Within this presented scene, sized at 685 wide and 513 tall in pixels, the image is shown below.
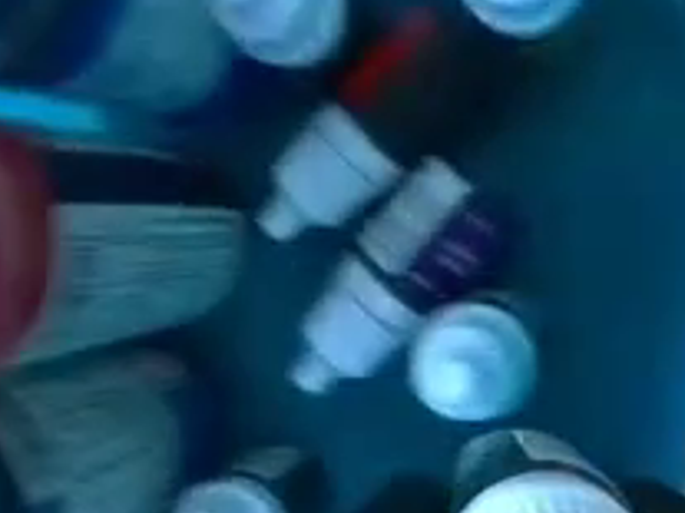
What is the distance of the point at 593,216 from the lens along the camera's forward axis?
0.609 ft

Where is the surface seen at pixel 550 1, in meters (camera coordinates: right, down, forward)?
(0.030, -0.036, 0.153)

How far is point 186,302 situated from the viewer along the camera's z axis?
18.7cm

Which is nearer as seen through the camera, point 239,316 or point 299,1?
point 299,1

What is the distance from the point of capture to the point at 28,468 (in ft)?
0.477

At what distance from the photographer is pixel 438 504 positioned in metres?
0.097

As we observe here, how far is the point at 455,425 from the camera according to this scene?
0.636 ft

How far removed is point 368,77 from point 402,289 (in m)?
0.035

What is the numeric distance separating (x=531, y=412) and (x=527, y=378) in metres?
0.034

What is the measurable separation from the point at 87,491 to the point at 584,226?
0.305 feet

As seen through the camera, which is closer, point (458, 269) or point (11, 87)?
point (11, 87)

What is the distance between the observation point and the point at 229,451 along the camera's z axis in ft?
0.663

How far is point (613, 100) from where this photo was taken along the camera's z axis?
18.4 cm

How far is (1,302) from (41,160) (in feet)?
0.069

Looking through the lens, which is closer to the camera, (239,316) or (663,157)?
(663,157)

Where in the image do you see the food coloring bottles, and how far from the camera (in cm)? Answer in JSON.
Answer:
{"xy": [451, 249], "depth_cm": 17.4}

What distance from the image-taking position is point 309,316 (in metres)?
0.202

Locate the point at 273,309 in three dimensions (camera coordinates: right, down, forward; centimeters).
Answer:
(-1.2, 1.0, 20.4)
